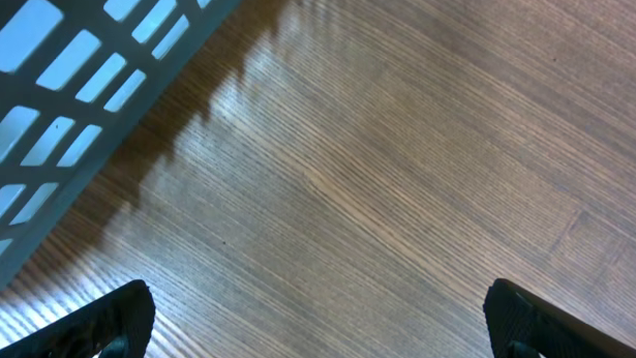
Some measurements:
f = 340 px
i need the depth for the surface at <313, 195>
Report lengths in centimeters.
22.2 centimeters
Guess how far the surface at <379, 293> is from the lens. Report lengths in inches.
8.5 inches
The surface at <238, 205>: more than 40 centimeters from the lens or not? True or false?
false
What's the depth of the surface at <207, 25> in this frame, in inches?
8.3 inches
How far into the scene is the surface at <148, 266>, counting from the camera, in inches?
8.6 inches
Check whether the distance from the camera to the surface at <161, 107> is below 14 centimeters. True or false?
false
